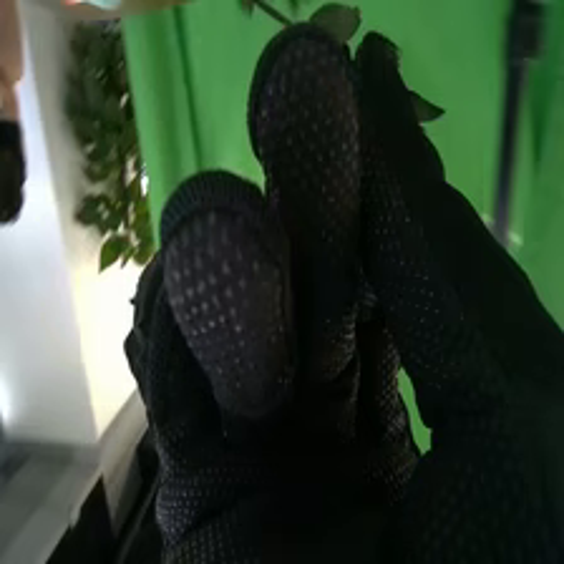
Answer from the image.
Relative to the camera, the point at (482, 36) sits at a depth of 1.0 m.
Of the two, the point at (127, 36) and the point at (79, 225), the farther is the point at (79, 225).
From the camera's viewpoint, the farther of the point at (215, 79) and the point at (39, 416) is the point at (39, 416).
A string stretched from the point at (44, 124) to the point at (79, 225) would measure 0.5 m.
Weighing the point at (44, 124) against the point at (152, 180) for camera distance, the nearer is the point at (152, 180).
The actual distance between the point at (482, 36) and the point at (127, 36) is close to 1.4 m.
